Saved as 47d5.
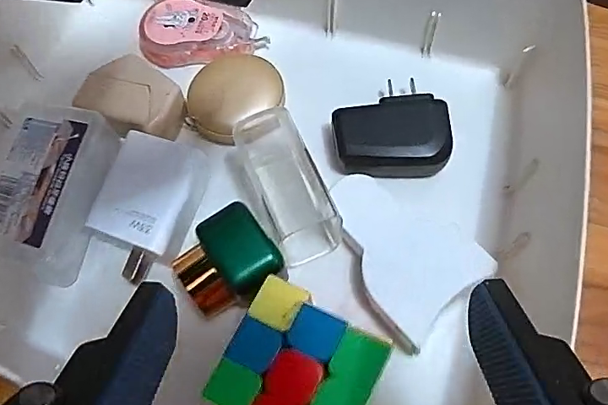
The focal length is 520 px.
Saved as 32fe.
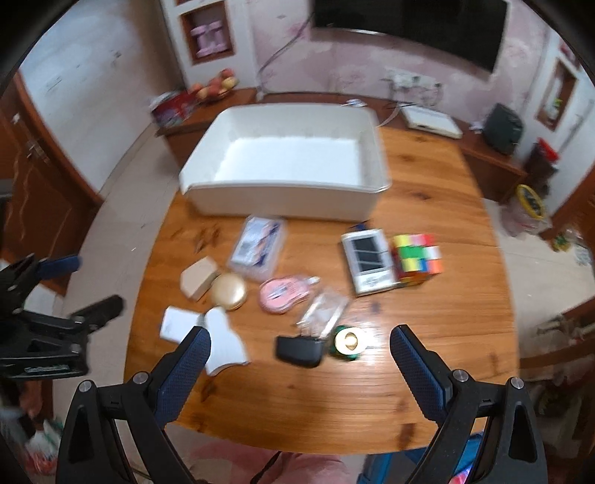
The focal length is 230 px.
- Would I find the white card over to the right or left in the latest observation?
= left
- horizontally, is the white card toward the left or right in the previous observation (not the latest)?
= right
